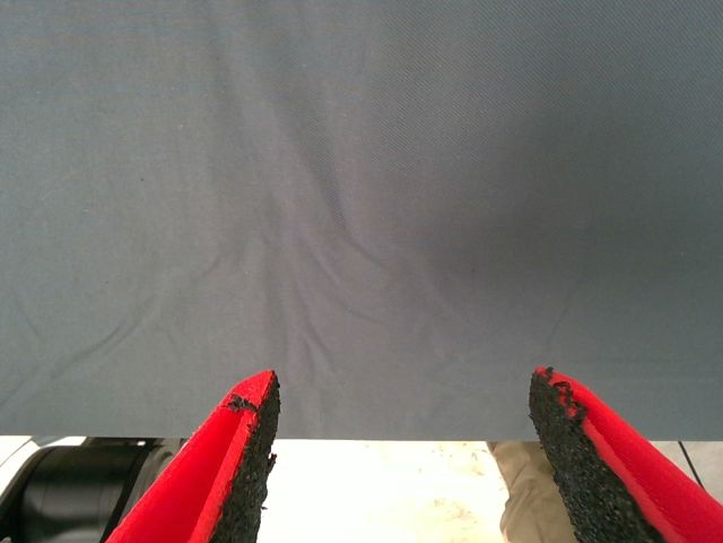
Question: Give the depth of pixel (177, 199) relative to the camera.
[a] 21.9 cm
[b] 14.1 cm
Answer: [a] 21.9 cm

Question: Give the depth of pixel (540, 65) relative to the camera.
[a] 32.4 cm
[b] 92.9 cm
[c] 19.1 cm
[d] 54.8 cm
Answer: [c] 19.1 cm

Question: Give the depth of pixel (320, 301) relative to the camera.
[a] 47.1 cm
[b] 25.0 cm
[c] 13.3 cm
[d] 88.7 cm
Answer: [b] 25.0 cm

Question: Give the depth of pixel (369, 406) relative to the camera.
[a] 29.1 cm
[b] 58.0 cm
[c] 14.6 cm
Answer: [a] 29.1 cm

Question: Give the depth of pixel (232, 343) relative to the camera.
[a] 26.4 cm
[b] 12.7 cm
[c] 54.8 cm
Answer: [a] 26.4 cm

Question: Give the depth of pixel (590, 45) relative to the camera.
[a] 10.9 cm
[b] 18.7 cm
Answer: [b] 18.7 cm

